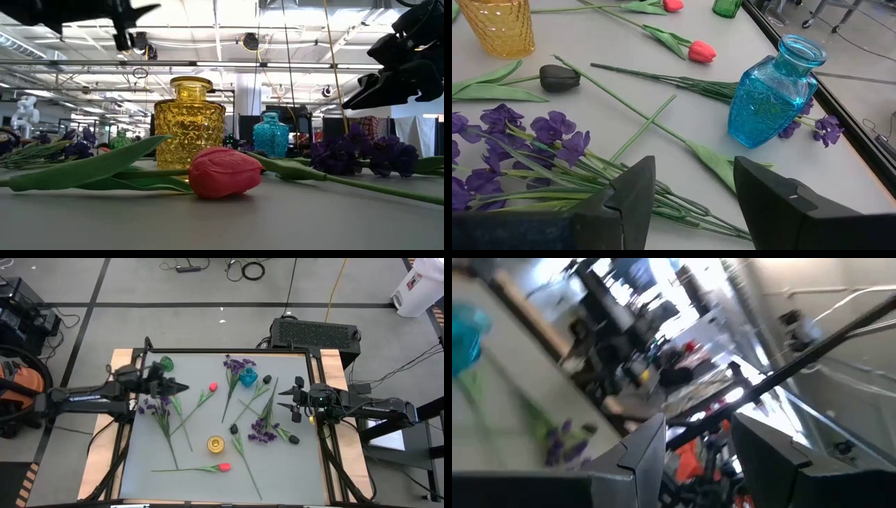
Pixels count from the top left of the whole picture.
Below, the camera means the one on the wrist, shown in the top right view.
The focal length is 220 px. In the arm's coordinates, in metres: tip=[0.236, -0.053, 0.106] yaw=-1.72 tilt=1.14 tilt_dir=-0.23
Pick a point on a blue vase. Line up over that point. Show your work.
Blue vase: pixel (773, 94)
Going straight down, the gripper lands at: (663, 238)
Error right in the picture ~ 0.089 m
Error up in the picture ~ 0.109 m
Picture right, in the arm's axes = (cos(yaw), sin(yaw)) = (cos(-1.72), sin(-1.72)) = (-0.149, -0.989)
Picture up, in the arm's axes = (-sin(yaw), cos(yaw)) = (0.989, -0.149)
Move = error right * picture right + error up * picture up = 0.089 * (-0.149, -0.989) + 0.109 * (0.989, -0.149) = (0.095, -0.104) m
Goal = tip + move = (0.236, -0.053) + (0.095, -0.104) = (0.331, -0.157) m
Length of the move = sqrt(0.095**2 + (-0.104)**2) = 0.141 m
Lined up already (within 0.02 m)? 0.141 >= 0.02, so no
